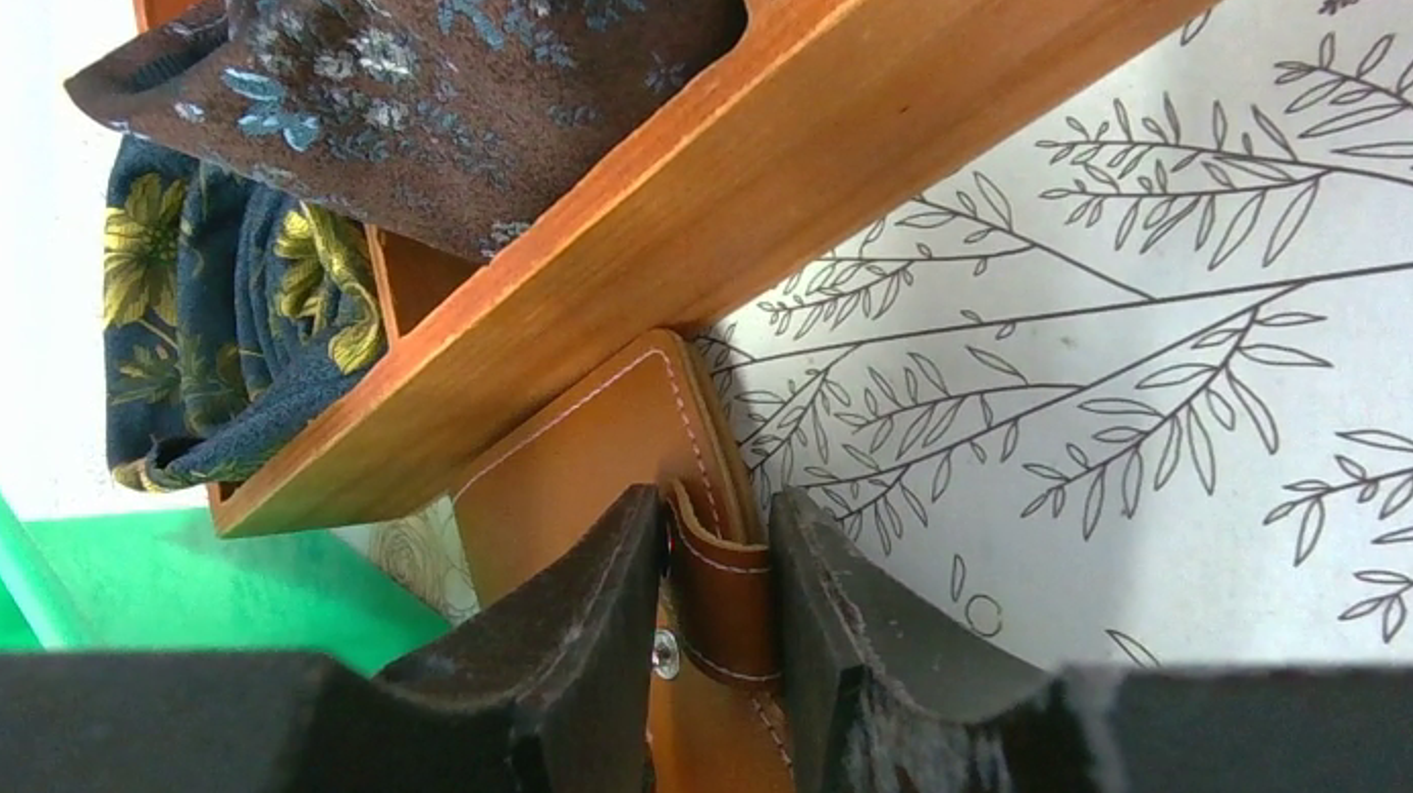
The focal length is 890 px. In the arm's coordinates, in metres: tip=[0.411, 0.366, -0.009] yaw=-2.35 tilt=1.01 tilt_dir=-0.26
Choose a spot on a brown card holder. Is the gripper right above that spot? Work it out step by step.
Brown card holder: pixel (629, 431)
Going straight down, the gripper lands at: (719, 509)
Error right in the image ~ -0.017 m
Error up in the image ~ 0.013 m
Image right, in the arm's axes = (cos(yaw), sin(yaw)) = (cos(-2.35), sin(-2.35)) = (-0.703, -0.711)
Image up, in the arm's axes = (-sin(yaw), cos(yaw)) = (0.711, -0.703)
Move = error right * image right + error up * image up = -0.017 * (-0.703, -0.711) + 0.013 * (0.711, -0.703) = (0.021, 0.003) m
Target = tip + move = (0.411, 0.366) + (0.021, 0.003) = (0.432, 0.369) m
Length of the move = sqrt(0.021**2 + 0.003**2) = 0.021 m
Lined up (within 0.02 m)? 0.021 >= 0.02, so no
